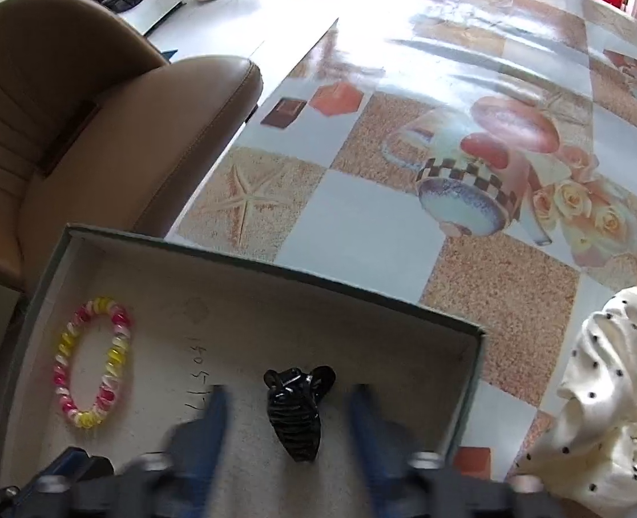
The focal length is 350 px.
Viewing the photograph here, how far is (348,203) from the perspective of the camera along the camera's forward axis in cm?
16.3

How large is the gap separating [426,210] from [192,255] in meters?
0.103

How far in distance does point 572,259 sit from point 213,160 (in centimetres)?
41.7

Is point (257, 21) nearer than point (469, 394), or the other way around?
point (469, 394)

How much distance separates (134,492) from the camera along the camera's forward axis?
2.19 inches

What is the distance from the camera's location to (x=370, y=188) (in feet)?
0.539

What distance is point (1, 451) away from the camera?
0.385 ft

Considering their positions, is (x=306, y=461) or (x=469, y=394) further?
(x=306, y=461)

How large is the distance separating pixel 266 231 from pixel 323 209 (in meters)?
0.029

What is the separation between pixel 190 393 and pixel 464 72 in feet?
0.765

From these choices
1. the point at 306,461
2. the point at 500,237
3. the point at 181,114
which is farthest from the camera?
the point at 181,114

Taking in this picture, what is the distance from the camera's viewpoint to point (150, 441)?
0.132m

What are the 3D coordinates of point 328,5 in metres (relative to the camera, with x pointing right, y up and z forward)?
(0.071, 1.108, 1.237)

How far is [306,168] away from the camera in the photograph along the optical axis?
0.581 feet

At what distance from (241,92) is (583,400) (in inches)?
19.10

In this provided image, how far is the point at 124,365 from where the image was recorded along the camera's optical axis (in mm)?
149

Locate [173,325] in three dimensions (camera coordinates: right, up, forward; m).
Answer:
(-0.068, -0.030, 0.152)

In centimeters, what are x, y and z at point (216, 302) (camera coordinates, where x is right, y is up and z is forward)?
(-4.5, -1.9, 15.0)

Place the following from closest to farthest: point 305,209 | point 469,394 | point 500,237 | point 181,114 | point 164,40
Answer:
point 469,394
point 500,237
point 305,209
point 181,114
point 164,40

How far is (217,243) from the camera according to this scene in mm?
171

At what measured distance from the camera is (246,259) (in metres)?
0.124

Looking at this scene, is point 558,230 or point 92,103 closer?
point 558,230

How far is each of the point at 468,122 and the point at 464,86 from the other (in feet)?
0.103
